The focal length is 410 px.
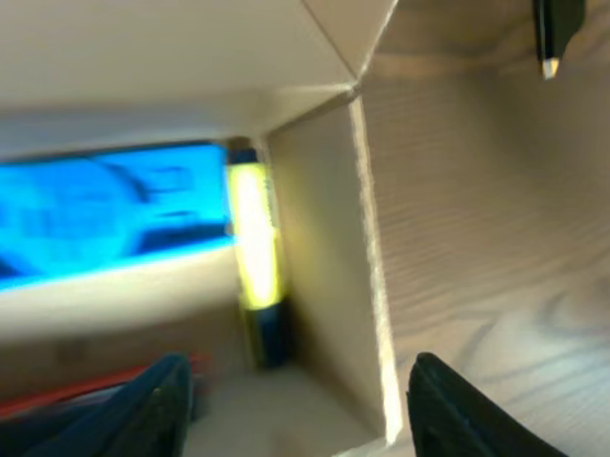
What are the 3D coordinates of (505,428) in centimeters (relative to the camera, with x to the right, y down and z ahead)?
(3.0, 3.0, 6.1)

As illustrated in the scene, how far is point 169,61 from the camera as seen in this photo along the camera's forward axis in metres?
0.125

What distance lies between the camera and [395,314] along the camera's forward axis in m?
0.278

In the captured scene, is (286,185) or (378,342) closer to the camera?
(378,342)

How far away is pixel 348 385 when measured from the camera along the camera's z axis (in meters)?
0.185

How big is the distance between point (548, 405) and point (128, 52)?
39.7 cm

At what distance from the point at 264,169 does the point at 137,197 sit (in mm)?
73

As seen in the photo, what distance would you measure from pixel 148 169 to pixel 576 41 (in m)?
0.343

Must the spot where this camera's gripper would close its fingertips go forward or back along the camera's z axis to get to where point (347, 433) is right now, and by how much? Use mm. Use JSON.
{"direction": "forward", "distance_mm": 71}

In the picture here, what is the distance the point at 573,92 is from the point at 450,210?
6.11 inches

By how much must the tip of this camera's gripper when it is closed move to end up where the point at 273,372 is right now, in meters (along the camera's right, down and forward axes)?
(-0.014, 0.045, 0.131)

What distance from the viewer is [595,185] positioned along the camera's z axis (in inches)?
13.82

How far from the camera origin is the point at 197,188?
20.6cm

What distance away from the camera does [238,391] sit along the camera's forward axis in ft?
0.698

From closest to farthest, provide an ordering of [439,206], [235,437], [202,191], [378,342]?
1. [378,342]
2. [235,437]
3. [202,191]
4. [439,206]

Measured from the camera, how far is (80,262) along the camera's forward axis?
0.175 m

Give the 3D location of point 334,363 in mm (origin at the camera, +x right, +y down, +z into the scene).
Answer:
(14, 64, 196)

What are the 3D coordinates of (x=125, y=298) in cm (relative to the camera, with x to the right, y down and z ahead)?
(-9.1, 3.6, 20.7)

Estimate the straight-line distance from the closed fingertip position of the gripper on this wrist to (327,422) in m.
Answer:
0.095

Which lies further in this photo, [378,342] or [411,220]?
[411,220]

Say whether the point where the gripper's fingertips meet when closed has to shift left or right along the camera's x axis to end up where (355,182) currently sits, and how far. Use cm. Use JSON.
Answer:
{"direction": "right", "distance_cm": 2.1}

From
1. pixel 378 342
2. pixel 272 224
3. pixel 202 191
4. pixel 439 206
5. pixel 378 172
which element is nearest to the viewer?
pixel 378 342

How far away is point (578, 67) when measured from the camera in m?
0.333

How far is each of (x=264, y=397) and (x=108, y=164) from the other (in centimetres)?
13.2

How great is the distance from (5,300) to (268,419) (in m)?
0.133

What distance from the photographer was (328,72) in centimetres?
13.9

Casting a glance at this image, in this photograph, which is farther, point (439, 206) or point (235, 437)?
point (439, 206)
